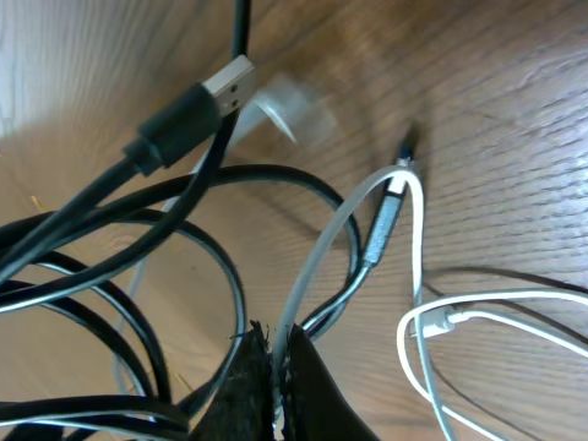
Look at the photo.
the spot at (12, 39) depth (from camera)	0.317 metres
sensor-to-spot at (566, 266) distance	0.118 metres
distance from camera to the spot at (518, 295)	0.133 metres
